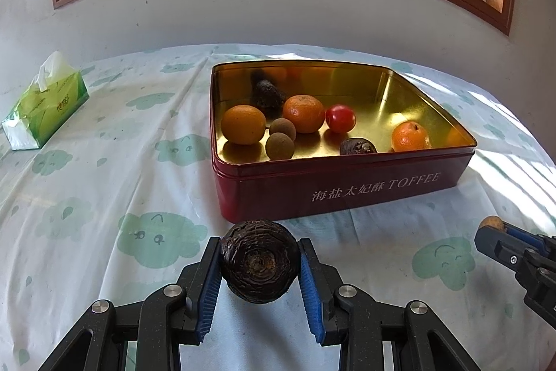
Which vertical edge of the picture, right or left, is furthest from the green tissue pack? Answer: Right
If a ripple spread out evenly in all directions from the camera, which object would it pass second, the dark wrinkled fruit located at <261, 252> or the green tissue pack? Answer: The green tissue pack
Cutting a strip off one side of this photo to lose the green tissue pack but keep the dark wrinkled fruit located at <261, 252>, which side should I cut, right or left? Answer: Left
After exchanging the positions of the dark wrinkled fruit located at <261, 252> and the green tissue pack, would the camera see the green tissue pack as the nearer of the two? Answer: Yes
